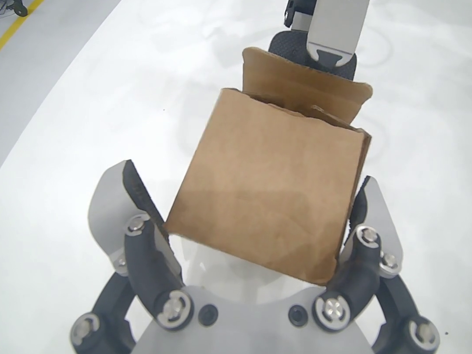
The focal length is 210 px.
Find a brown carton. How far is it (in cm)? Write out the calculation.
Location: (267, 190)
Endpoints: (246, 259), (309, 68)
Size in the image = √((309 - 246)² + (259 - 68)²) = 201 px
Real size ≈ 9.7 cm
Depth = focal length × real size / size in the image = 210 × 9.7 / 201 = 10.1 cm
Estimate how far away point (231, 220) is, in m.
0.094
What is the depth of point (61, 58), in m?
1.036
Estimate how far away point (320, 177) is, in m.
0.105
